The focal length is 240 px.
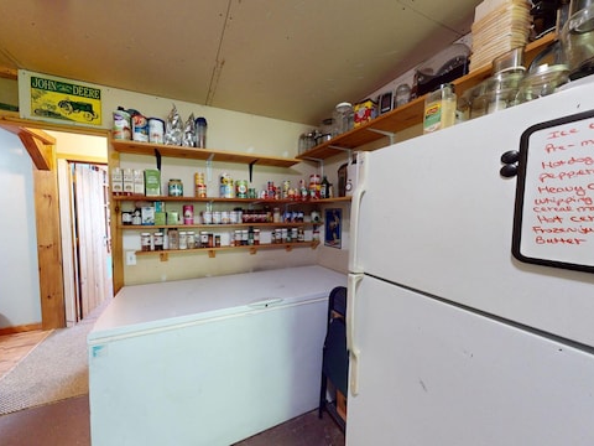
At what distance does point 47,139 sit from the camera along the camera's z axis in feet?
6.77

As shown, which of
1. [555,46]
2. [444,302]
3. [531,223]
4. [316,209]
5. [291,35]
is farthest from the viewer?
[316,209]

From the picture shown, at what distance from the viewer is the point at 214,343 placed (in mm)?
1233

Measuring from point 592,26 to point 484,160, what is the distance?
0.47 metres

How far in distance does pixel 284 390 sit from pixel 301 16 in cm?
200

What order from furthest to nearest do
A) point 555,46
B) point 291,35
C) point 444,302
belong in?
1. point 291,35
2. point 555,46
3. point 444,302

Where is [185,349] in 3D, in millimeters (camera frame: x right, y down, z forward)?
(-584, 646, 1153)

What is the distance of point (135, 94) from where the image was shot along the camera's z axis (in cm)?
155

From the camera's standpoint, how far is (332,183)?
2.18 m

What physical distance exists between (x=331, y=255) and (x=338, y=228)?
0.26m

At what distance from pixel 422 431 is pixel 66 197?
3403 millimetres

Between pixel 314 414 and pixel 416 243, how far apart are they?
4.88 ft

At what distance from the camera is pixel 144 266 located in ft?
5.39

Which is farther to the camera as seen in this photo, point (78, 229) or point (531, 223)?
point (78, 229)

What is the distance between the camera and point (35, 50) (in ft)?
3.56

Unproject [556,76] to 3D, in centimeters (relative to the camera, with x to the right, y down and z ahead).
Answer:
(67, -39, 75)

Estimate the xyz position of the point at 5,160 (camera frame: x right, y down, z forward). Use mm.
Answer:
(-2998, -641, 2048)

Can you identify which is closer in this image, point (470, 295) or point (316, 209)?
point (470, 295)

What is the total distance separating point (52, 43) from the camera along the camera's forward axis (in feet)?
3.47

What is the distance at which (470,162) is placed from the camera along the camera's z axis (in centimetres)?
65

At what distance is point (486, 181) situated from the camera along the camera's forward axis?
62 centimetres

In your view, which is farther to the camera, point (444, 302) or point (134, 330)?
point (134, 330)

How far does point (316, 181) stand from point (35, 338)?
3.18m
